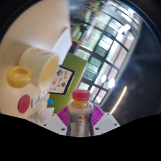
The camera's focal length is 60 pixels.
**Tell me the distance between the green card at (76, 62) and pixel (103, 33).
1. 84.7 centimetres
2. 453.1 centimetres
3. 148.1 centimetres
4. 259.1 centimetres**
4.

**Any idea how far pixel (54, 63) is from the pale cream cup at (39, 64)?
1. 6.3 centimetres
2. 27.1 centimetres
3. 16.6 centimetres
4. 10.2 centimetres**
1.

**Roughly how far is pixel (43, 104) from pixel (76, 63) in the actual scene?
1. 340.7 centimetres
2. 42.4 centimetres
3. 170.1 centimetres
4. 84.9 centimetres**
4.

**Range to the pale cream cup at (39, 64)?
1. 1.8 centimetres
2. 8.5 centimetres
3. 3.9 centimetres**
2.

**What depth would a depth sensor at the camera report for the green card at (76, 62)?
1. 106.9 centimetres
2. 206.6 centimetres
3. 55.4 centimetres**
1.

